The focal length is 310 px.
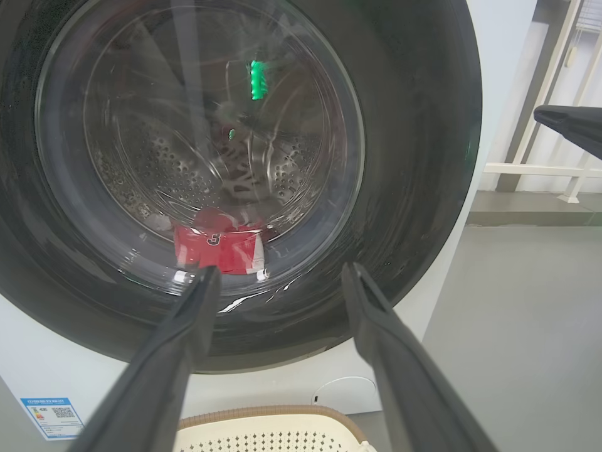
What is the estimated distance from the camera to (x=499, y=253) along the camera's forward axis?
45.47 inches

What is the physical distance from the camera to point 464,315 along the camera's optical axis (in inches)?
32.54

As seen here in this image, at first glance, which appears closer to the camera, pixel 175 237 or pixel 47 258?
pixel 47 258

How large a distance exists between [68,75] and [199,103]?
0.372 ft

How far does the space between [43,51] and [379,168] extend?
0.961 feet

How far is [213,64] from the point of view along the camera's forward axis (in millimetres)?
291

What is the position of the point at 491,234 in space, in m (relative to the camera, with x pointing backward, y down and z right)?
(-1.283, 0.037, 0.793)

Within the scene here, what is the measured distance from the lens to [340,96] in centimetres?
30.1

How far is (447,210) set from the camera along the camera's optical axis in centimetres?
29.7

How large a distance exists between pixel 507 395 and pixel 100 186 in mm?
809

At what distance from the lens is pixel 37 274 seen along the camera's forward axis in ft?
0.924

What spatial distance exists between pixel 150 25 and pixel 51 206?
0.189 meters

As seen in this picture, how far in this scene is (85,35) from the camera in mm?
242

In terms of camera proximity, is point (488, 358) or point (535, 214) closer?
point (488, 358)

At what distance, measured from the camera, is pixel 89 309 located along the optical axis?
1.007 feet

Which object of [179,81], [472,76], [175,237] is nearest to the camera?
[472,76]

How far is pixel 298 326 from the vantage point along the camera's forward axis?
349 mm

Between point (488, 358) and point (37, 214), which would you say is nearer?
point (37, 214)

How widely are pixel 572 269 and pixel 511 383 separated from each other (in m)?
0.707

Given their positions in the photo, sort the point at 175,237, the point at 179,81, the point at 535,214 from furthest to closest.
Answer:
the point at 535,214
the point at 175,237
the point at 179,81

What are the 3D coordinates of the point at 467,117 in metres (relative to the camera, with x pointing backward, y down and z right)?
(-0.255, -0.088, 0.135)

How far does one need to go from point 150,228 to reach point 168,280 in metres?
0.082

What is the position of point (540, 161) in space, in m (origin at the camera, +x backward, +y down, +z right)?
(-1.537, -0.319, 1.187)
